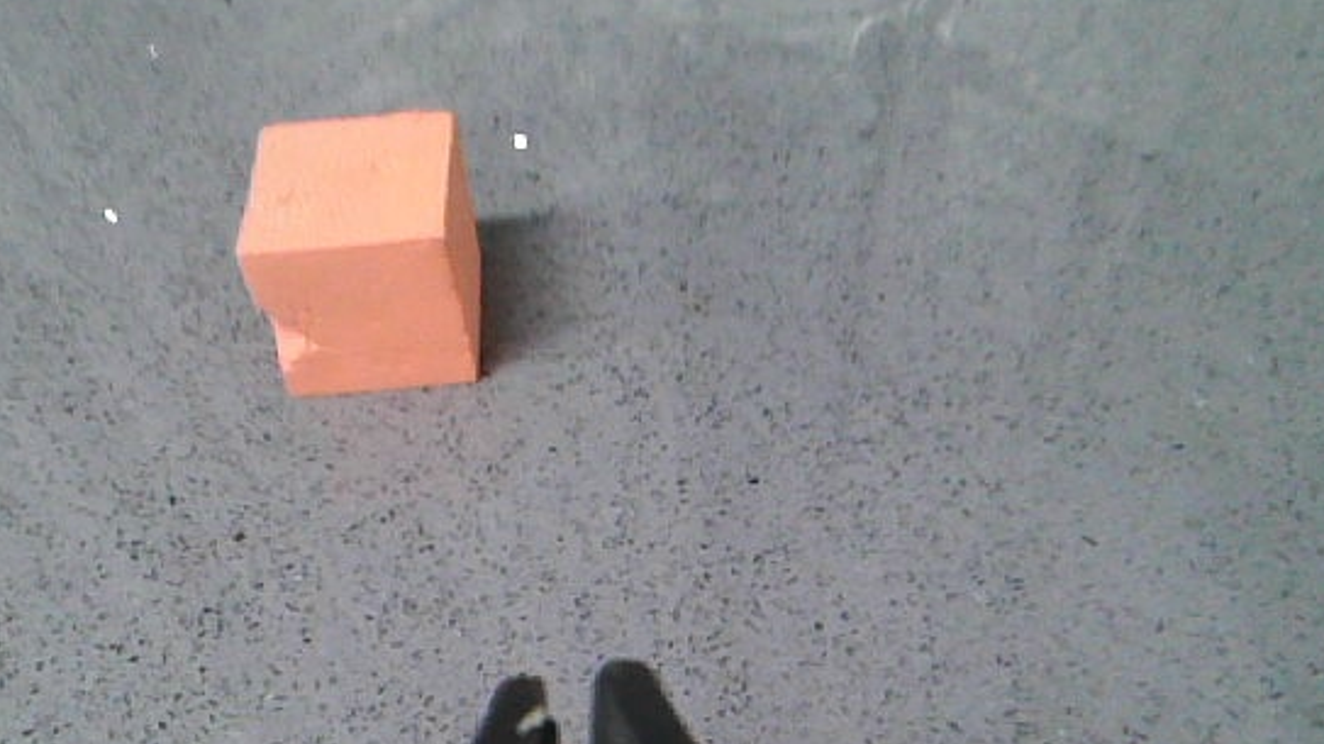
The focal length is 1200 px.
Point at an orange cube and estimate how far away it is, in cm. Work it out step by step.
Position in the image: (362, 228)
Edges: (347, 120), (370, 390)
Span in the image = √((370 - 347)² + (390 - 120)²) = 271 px
Physical span ≈ 8.2 cm
Distance = focal length × physical span / span in the image = 1200 × 8.2 / 271 = 36.3 cm
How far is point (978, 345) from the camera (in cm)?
36.8
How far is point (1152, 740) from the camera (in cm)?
28.4
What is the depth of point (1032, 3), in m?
0.484
